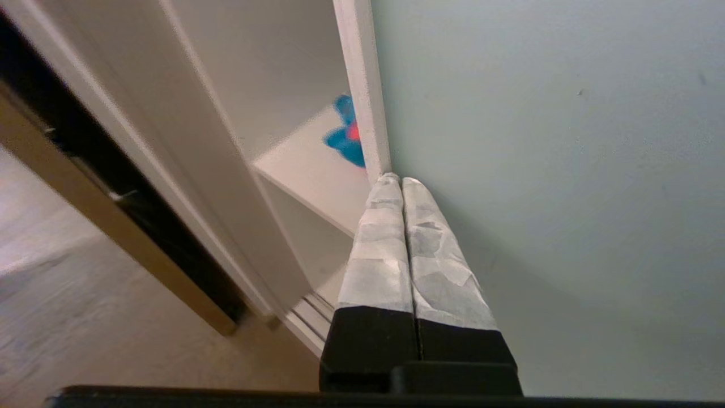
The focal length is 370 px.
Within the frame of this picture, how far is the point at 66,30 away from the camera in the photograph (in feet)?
1.332

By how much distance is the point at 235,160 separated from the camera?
24.76 inches

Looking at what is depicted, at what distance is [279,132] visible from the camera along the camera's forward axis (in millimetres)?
641

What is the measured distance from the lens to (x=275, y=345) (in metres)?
0.963

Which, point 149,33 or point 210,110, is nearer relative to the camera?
point 149,33

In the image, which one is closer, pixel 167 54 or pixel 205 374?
pixel 167 54

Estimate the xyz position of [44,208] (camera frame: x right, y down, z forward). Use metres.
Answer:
(-1.317, 0.011, 1.462)

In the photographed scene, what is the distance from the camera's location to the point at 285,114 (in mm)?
635

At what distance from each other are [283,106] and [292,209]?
0.716 feet

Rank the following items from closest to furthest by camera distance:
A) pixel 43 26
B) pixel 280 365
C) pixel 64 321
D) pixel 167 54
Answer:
pixel 43 26
pixel 167 54
pixel 280 365
pixel 64 321

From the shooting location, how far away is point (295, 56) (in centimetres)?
59.4

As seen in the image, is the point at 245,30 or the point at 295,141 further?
the point at 295,141

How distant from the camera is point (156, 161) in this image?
558mm

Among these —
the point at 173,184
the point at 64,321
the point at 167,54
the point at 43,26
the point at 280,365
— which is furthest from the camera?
the point at 64,321

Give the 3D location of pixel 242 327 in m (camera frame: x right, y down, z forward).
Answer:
(-0.345, 0.339, 1.008)

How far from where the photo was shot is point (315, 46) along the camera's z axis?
0.611m

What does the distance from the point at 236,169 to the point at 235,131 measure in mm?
79

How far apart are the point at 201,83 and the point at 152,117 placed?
85 millimetres

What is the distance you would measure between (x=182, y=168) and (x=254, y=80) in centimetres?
18.2

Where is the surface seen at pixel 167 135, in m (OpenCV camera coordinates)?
(-0.296, -0.104, 0.536)

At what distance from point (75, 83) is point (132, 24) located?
10.5 centimetres

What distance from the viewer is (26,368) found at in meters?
1.015

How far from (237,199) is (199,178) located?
0.087 m
